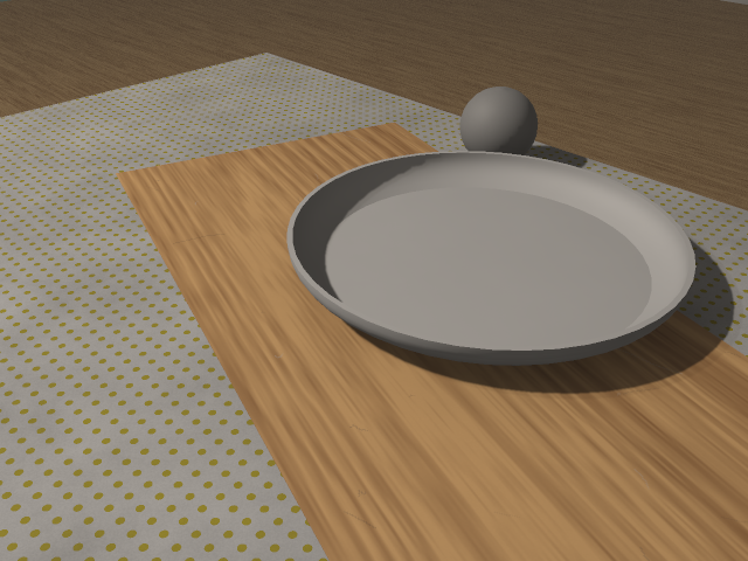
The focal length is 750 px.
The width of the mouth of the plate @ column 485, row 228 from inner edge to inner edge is 0.214 meters.
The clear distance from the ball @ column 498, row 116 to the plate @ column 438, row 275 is 0.014 meters.
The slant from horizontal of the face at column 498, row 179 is 35 deg.
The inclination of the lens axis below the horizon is 33 deg.
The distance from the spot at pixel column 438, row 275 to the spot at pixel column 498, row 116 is 0.158 meters.
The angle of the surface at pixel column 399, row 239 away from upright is 90 deg.
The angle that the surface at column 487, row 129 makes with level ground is 75 deg.
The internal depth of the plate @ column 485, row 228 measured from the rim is 0.019 meters.
